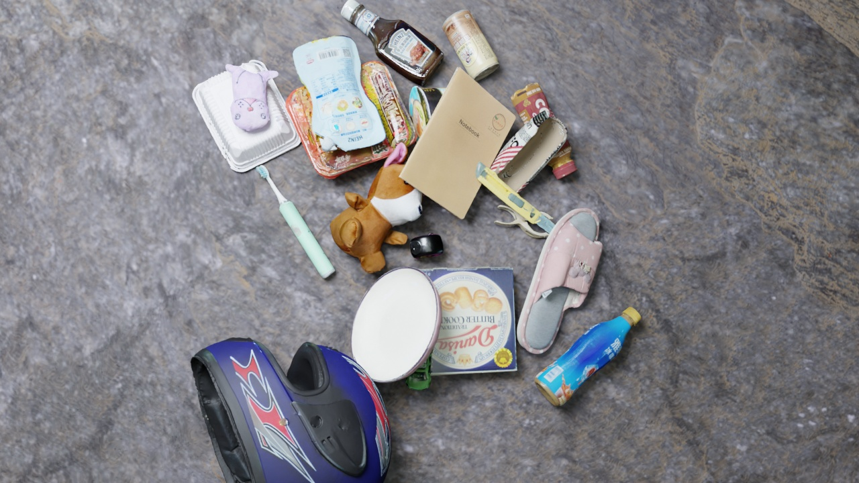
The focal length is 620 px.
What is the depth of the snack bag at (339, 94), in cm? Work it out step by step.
Opposite edges: (321, 39), (354, 149)
Physical size parallel to the image plane ≈ 18.9 cm
Size in the image = √((354 − 321)² + (149 − 39)²) = 115 px
Distance from the camera = focal length × physical size ÷ size in the image = 620 × 18.9 ÷ 115 = 101.9 cm
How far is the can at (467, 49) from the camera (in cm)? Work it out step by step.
Opposite edges: (452, 13), (488, 75)
Physical size parallel to the image plane ≈ 13.0 cm
Size in the image = √((488 − 452)² + (75 − 13)²) = 72 px
Distance from the camera = focal length × physical size ÷ size in the image = 620 × 13.0 ÷ 72 = 111.9 cm
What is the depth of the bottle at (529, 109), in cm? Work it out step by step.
Opposite edges: (523, 87), (569, 175)
Physical size parallel to the image plane ≈ 17.9 cm
Size in the image = √((569 − 523)² + (175 − 87)²) = 99 px
Distance from the camera = focal length × physical size ÷ size in the image = 620 × 17.9 ÷ 99 = 112.1 cm
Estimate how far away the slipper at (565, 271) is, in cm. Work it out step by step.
Opposite edges: (586, 207), (537, 354)
Physical size parallel to the image plane ≈ 26.9 cm
Size in the image = √((586 − 537)² + (354 − 207)²) = 155 px
Distance from the camera = focal length × physical size ÷ size in the image = 620 × 26.9 ÷ 155 = 107.6 cm
